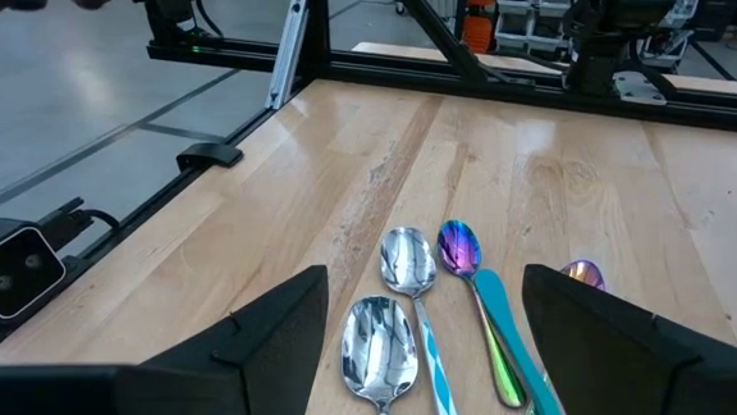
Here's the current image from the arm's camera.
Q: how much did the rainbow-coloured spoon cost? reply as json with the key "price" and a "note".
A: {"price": null, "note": "can't tell the price from a photo"}
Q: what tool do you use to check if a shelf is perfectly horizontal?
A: a spirit level
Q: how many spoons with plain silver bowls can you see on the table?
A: there are two spoons with silver bowls.
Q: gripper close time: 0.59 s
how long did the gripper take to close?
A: 0.59 s
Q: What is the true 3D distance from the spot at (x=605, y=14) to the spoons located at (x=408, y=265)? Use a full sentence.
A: The real-world distance between the spot at (x=605, y=14) and the spoons located at (x=408, y=265) is approximately 14.6 inches.
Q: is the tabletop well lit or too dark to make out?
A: well lit
